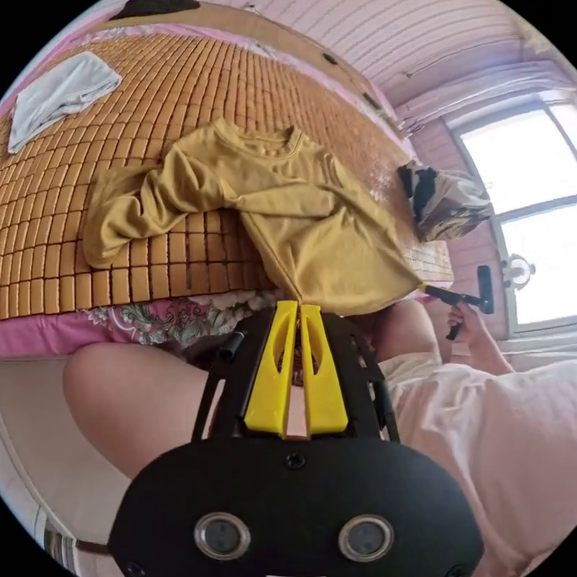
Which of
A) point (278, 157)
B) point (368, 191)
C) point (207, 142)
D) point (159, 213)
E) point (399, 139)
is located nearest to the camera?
point (159, 213)

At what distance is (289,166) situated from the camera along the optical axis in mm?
433

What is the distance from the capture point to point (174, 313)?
10.88 inches

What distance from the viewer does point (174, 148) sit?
0.797 feet

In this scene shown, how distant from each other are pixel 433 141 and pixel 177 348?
2.880m

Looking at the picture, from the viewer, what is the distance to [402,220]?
782mm

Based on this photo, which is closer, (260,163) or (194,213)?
(194,213)

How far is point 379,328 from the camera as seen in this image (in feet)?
2.093

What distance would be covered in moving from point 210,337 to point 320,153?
1.845ft

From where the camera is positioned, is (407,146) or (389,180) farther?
(407,146)

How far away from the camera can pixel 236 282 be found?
0.321 metres

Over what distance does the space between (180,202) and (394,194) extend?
878 millimetres

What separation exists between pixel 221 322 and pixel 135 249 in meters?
0.178

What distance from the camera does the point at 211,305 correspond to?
30.5 centimetres

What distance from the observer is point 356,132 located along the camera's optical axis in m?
0.720

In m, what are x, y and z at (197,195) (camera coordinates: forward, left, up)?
(0.269, 0.135, 0.138)

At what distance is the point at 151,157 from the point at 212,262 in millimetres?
226

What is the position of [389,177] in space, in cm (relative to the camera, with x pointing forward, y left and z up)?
(80.7, -46.7, 54.0)

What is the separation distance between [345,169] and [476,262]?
6.131ft

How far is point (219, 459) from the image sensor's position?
0.043 metres

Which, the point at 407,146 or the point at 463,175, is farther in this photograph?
the point at 407,146

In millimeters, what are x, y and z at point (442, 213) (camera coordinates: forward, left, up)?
(713, -684, 352)

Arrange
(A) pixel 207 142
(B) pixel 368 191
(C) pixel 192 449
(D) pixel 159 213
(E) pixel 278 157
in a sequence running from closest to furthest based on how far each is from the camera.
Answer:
(C) pixel 192 449 < (D) pixel 159 213 < (A) pixel 207 142 < (E) pixel 278 157 < (B) pixel 368 191
